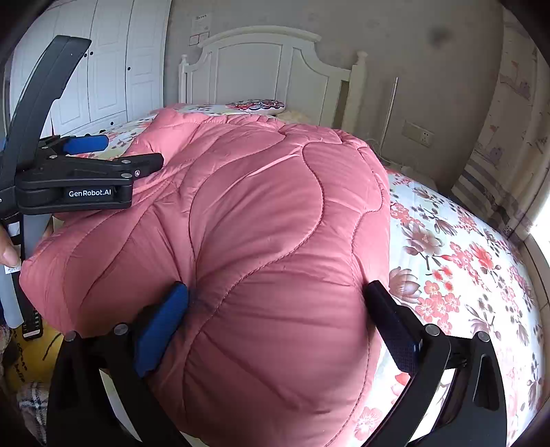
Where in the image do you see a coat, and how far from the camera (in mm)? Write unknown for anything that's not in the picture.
(261, 224), 107 millimeters
